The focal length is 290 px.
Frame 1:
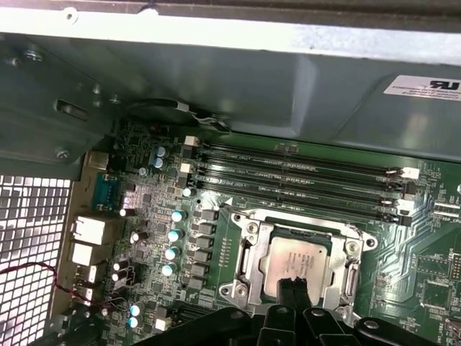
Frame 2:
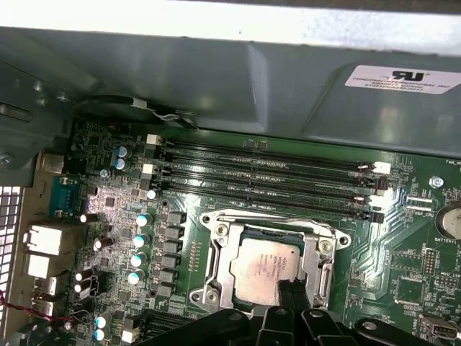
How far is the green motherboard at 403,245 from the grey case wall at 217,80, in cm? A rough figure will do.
16
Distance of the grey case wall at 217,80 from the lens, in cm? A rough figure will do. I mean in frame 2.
11
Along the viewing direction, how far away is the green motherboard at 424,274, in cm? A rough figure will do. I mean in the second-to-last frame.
19
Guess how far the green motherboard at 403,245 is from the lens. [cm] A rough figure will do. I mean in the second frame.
18
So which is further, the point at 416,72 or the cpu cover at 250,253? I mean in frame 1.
cpu cover at 250,253
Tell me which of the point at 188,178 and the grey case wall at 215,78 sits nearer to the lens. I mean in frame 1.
grey case wall at 215,78
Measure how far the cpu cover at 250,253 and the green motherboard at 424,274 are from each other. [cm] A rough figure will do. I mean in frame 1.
12
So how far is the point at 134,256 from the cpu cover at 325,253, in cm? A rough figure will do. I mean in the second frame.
13
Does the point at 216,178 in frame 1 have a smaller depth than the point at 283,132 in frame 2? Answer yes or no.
no
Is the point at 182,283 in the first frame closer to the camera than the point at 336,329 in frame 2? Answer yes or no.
no
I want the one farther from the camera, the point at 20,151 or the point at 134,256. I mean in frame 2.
point at 134,256
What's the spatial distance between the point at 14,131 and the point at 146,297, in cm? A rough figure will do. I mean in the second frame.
14
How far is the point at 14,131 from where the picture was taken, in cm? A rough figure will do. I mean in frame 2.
14
